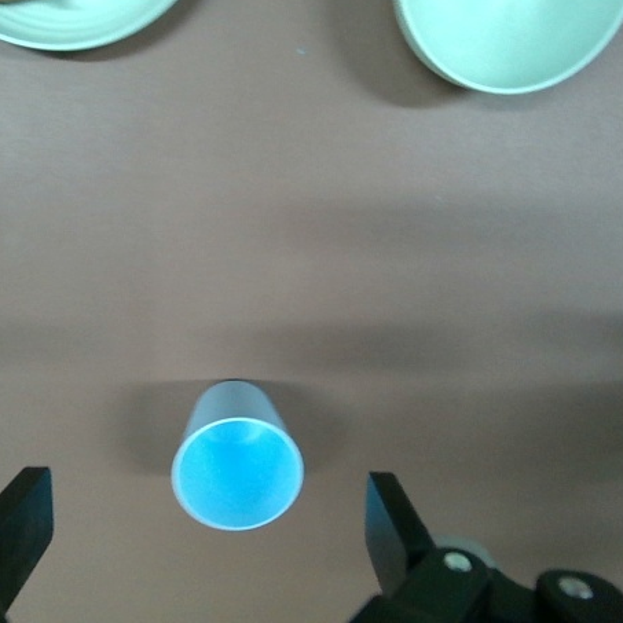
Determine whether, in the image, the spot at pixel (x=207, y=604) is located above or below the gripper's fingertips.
below

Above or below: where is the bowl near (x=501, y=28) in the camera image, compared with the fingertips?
above

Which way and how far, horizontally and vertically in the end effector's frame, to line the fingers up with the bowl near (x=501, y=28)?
right: 17.3 cm / up: 21.8 cm

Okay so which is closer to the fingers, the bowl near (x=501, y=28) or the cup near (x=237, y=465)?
the cup

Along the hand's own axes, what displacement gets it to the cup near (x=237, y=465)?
right: 0.5 cm / down: 7.7 cm / forward: 21.5 cm

